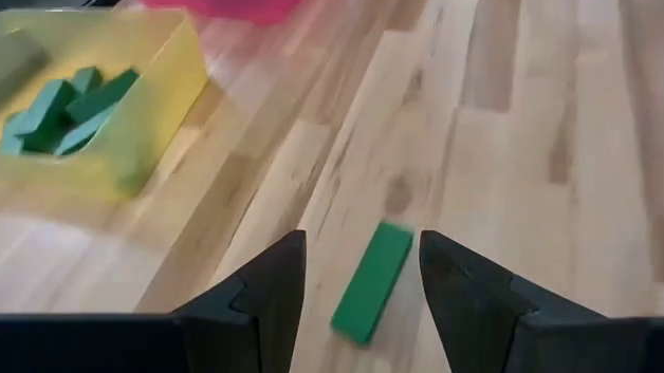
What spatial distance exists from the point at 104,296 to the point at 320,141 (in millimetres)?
202

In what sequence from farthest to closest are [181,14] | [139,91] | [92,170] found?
[181,14]
[139,91]
[92,170]

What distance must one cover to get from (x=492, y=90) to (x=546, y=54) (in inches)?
2.81

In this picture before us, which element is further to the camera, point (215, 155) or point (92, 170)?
point (215, 155)

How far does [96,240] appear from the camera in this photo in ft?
0.904

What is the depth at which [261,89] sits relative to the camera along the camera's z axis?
13.66 inches

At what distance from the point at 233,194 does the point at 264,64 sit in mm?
164

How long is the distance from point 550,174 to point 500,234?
0.064m

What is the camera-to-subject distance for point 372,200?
25.7cm

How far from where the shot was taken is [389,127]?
11.56 inches

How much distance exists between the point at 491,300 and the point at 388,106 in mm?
259

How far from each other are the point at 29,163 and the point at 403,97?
0.979 feet

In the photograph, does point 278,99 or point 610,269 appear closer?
point 610,269

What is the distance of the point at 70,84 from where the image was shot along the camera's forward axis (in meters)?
0.358

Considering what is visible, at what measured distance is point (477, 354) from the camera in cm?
7.2

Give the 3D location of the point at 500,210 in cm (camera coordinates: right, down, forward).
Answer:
(11.8, 1.7, 23.7)

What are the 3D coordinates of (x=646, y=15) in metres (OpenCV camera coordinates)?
(0.301, -0.164, 0.323)

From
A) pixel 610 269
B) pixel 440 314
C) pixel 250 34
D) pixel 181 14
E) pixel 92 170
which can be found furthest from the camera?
pixel 250 34

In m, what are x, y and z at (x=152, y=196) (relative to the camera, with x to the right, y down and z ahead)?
(-0.152, 0.008, 0.292)

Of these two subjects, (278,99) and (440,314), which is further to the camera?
(278,99)

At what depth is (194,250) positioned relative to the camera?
25.6 centimetres

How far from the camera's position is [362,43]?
363 mm

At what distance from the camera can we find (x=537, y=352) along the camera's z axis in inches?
2.14
